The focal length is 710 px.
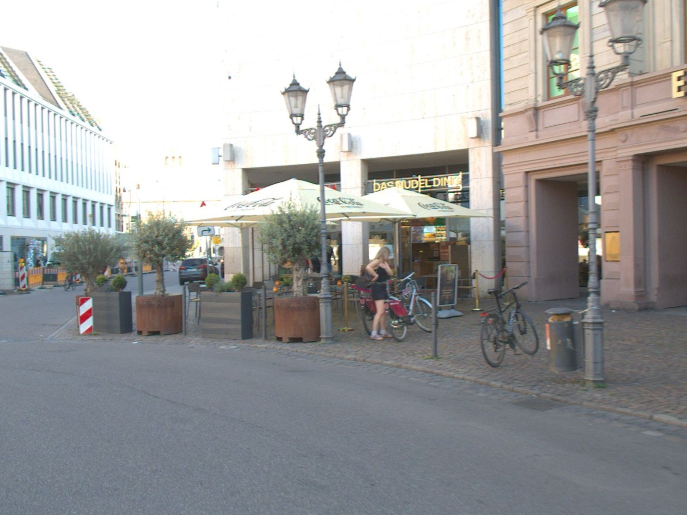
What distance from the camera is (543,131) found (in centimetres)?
1828

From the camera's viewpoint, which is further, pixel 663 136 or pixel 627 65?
pixel 663 136

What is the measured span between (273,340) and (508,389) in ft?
17.3

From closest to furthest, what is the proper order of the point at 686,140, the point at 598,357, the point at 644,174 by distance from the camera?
the point at 598,357
the point at 686,140
the point at 644,174

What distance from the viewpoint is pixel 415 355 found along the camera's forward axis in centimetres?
1067

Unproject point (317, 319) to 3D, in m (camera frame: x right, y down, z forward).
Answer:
(-0.46, 1.03, 12.54)

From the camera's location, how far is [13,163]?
49826 mm

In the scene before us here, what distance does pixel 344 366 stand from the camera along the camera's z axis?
33.1ft

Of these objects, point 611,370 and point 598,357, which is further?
point 598,357

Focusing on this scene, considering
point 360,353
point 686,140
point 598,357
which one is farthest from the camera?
point 686,140

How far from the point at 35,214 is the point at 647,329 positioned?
164 ft

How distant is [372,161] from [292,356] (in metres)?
13.5

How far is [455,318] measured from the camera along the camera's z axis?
15.1 meters

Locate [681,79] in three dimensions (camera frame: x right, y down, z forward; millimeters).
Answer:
(6961, -3497, 14601)

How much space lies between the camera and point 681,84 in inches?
577

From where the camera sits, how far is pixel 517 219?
19.2m

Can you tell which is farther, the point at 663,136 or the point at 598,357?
the point at 663,136

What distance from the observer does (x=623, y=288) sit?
52.8ft

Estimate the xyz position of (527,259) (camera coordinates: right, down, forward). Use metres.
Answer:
(4.91, 0.04, 18.96)

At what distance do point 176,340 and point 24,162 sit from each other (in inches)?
1744

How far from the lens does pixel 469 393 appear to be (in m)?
8.16

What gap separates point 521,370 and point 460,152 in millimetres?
13148

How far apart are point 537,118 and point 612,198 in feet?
10.2
